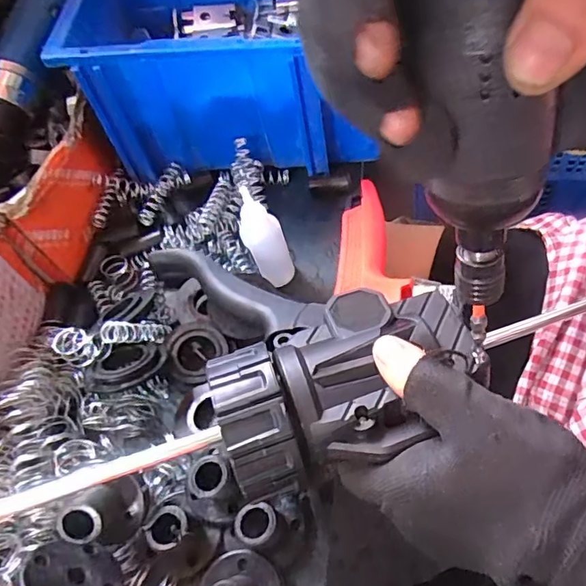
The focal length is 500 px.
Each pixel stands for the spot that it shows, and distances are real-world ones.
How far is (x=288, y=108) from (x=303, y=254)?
10.5cm

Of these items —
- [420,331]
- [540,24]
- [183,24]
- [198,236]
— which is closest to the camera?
[540,24]

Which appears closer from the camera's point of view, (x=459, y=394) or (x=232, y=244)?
(x=459, y=394)

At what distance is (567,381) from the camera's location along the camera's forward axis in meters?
0.368

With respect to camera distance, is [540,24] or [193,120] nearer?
[540,24]

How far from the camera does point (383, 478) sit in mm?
209

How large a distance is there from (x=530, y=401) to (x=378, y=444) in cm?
22.2

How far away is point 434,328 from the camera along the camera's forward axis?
0.785 ft

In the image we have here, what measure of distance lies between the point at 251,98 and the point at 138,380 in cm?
21.0

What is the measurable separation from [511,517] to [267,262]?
0.716 ft

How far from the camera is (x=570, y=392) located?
367 mm

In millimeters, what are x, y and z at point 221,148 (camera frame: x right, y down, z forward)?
(-52, -114, 418)

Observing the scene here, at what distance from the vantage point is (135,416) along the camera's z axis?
32.2 cm

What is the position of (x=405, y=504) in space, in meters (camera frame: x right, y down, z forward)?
(0.047, 0.087, 0.199)

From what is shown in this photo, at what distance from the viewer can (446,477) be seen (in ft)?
0.613

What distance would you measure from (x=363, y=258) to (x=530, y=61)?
0.636ft

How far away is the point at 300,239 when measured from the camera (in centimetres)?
38.9

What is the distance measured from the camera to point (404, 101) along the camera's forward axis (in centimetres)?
12.6

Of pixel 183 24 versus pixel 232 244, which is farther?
pixel 183 24

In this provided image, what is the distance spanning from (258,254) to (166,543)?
0.169 meters

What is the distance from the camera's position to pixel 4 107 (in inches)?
15.21

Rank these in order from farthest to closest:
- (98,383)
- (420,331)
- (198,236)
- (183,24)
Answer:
(183,24)
(198,236)
(98,383)
(420,331)

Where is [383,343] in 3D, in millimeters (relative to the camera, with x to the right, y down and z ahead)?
(42, 23, 220)
